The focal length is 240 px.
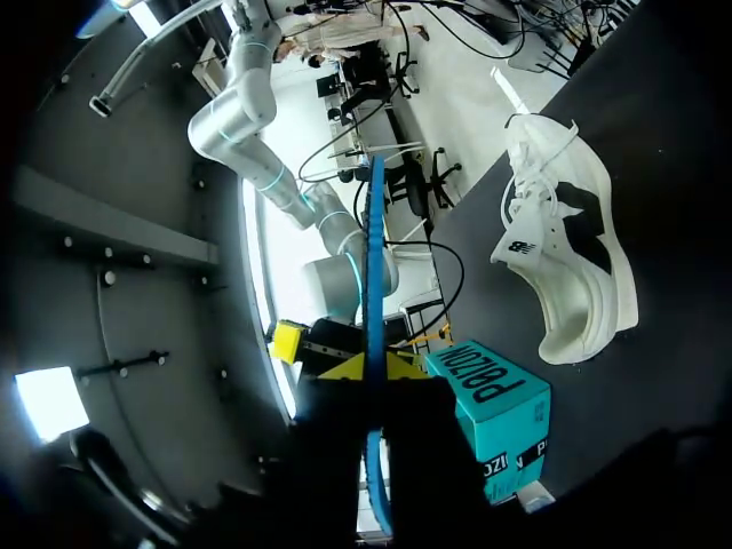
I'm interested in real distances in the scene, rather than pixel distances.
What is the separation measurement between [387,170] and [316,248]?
1.569 m

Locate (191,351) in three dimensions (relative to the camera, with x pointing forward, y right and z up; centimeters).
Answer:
(237.1, -235.9, -108.4)

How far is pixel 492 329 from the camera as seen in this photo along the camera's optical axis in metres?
0.535

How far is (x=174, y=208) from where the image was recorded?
245.0cm

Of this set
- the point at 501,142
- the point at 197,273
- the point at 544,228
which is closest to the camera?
the point at 544,228

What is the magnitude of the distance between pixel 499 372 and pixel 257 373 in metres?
3.576

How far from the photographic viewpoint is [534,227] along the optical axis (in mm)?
180

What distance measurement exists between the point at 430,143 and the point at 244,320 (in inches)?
135.35

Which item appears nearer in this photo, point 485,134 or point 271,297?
point 485,134

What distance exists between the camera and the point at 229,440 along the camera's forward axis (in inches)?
90.83

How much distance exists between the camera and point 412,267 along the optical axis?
133.14 inches

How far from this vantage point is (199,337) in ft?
8.565

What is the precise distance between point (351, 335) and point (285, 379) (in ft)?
11.765

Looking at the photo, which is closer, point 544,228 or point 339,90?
point 544,228

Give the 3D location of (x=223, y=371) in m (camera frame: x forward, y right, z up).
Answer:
(2.849, -2.192, -1.513)

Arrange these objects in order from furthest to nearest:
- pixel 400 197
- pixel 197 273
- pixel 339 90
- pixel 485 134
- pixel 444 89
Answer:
1. pixel 339 90
2. pixel 197 273
3. pixel 400 197
4. pixel 444 89
5. pixel 485 134

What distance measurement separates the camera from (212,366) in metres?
2.662

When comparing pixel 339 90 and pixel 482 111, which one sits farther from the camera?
pixel 339 90

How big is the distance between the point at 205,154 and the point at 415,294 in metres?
3.195

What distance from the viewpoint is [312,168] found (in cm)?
330.4

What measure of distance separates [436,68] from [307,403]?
2.531m

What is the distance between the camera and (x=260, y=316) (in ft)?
10.092

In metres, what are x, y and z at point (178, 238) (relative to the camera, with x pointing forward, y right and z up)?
(2.167, -2.280, 0.361)
